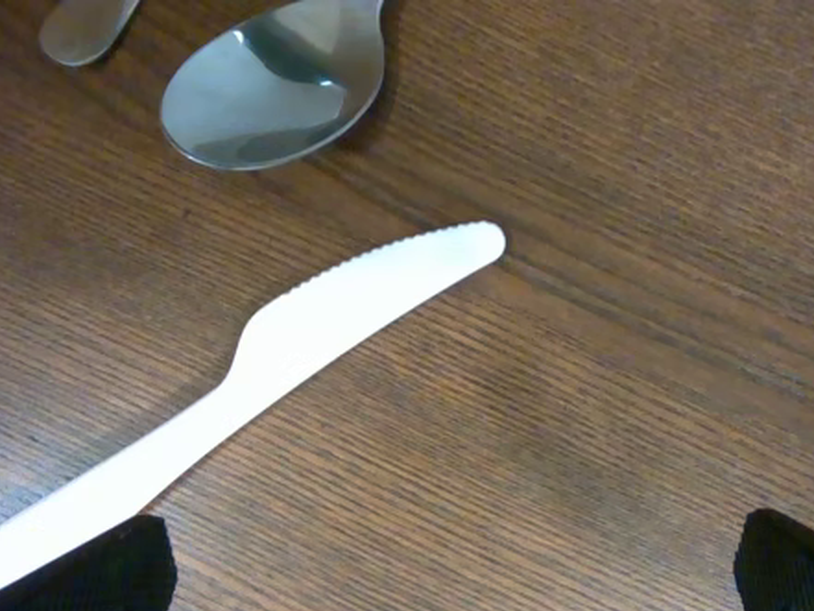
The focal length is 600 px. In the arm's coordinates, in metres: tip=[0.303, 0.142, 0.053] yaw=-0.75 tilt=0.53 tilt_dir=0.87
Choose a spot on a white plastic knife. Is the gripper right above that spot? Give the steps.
White plastic knife: at (333, 312)
Going straight down, the gripper lands at: (463, 478)
Offset right in the picture ≈ -0.035 m
Offset up in the picture ≈ 0.043 m
Picture right, in the arm's axes = (cos(yaw), sin(yaw)) = (cos(-0.75), sin(-0.75)) = (0.732, -0.682)
Picture up, in the arm's axes = (-sin(yaw), cos(yaw)) = (0.682, 0.732)
Move = offset right × picture right + offset up × picture up = -0.035 × (0.732, -0.682) + 0.043 × (0.682, 0.732) = (0.004, 0.055) m
Target = tip + move = (0.303, 0.142) + (0.004, 0.055) = (0.307, 0.197) m
Length of the move = √(0.004² + 0.055²) = 0.055 m
Lined up (within 0.02 m)? 0.055 ≥ 0.02, so no
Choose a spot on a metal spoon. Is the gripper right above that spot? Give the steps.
Metal spoon: at (275, 89)
Going straight down, the gripper lands at: (463, 478)
Offset right in the picture ≈ -0.047 m
Offset up in the picture ≈ 0.098 m
Picture right, in the arm's axes = (cos(yaw), sin(yaw)) = (cos(-0.75), sin(-0.75)) = (0.732, -0.682)
Picture up, in the arm's axes = (-sin(yaw), cos(yaw)) = (0.682, 0.732)
Move = offset right × picture right + offset up × picture up = -0.047 × (0.732, -0.682) + 0.098 × (0.682, 0.732) = (0.032, 0.104) m
Target = tip + move = (0.303, 0.142) + (0.032, 0.104) = (0.335, 0.246) m
Length of the move = √(0.032² + 0.104²) = 0.109 m
Lined up (within 0.02 m)? 0.109 ≥ 0.02, so no
